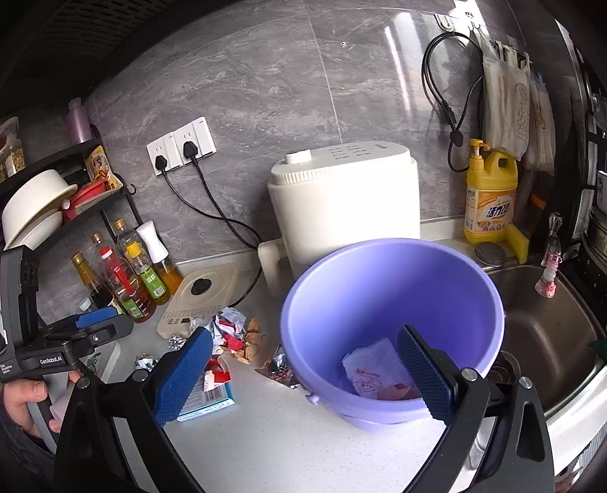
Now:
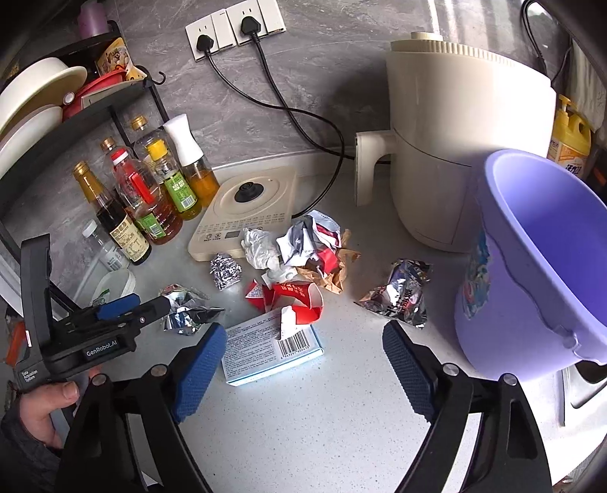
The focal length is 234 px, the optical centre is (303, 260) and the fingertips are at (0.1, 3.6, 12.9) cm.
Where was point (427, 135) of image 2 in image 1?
[290, 247]
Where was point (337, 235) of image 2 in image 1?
[235, 325]
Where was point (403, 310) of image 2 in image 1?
[285, 375]
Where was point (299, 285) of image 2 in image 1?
[213, 357]
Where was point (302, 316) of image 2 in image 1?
[219, 377]
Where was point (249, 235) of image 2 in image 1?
[192, 323]
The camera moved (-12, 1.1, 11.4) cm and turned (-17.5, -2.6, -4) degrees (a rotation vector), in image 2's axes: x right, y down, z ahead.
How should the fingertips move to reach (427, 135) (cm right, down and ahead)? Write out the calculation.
In image 1: (290, 247)
Lens distortion: too large to triangulate
Depth by eye ≈ 17.9 cm
Right of the camera ≈ 12.1 cm
Down from the camera ≈ -12.1 cm
From the fingertips = (right, down, depth) − fingertips = (12.1, -12.1, 17.9) − (0.1, 3.6, 12.9) = (12.0, -15.7, 5.0) cm
Would closing now pinch that exact spot? no
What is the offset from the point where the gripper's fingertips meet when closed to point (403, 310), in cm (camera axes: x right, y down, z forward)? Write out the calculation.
In image 1: (285, 375)
Lens distortion: too large to triangulate
Depth by eye ≈ 21.5 cm
Right of the camera ≈ 10.1 cm
Down from the camera ≈ 5.0 cm
From the fingertips = (right, down, depth) − fingertips = (10.1, 5.0, 21.5) − (0.1, 3.6, 12.9) = (10.0, 1.4, 8.6) cm
Would closing now pinch that exact spot? no
